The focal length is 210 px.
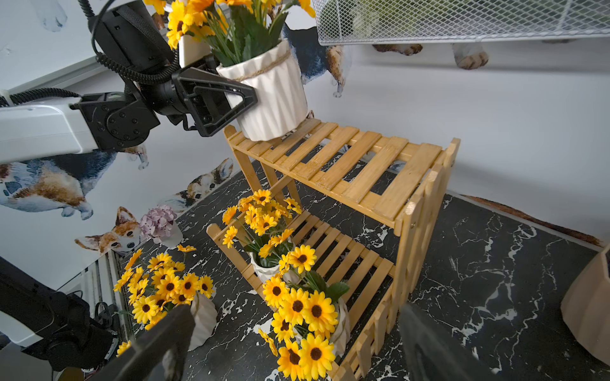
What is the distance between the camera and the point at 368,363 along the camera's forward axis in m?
0.301

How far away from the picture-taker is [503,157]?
41.3 centimetres

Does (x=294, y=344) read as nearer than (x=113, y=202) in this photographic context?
Yes

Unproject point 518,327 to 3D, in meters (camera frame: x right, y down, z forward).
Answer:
(0.335, 0.189, 0.320)

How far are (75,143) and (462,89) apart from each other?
2.010ft

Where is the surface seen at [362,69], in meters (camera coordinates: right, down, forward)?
(0.162, -0.282, 0.522)

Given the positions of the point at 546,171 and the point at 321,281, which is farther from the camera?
the point at 546,171

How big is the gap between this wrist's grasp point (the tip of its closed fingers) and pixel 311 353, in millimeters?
162

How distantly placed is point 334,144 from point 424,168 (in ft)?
0.331

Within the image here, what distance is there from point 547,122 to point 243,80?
476 millimetres

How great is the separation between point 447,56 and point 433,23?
5.71 inches

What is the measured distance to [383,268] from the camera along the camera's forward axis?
15.94 inches

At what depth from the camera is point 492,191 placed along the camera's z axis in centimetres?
46.2

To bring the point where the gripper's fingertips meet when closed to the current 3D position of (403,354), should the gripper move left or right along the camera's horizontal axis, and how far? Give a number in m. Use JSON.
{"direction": "right", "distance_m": 0.041}

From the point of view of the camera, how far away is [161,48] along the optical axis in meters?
0.271

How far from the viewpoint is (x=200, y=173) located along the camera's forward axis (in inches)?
30.21

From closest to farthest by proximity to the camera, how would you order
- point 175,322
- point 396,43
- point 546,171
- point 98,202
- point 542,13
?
1. point 175,322
2. point 542,13
3. point 396,43
4. point 546,171
5. point 98,202

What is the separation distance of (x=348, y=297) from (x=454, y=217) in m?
0.288

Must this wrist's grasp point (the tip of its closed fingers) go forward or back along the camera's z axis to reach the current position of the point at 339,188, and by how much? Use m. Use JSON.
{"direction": "forward", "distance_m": 0.115}

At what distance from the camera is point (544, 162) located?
373 millimetres

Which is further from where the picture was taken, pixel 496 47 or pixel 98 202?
pixel 98 202

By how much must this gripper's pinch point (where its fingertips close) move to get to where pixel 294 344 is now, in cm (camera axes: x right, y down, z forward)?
(-0.2, 9.9, 13.1)

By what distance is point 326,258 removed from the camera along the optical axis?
0.450 meters

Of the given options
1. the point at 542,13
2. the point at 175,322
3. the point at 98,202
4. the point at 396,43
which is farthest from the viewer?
the point at 98,202

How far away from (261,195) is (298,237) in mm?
170

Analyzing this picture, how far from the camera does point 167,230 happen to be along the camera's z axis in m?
0.558

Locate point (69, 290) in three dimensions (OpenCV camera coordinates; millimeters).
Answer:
(-644, 258, 605)
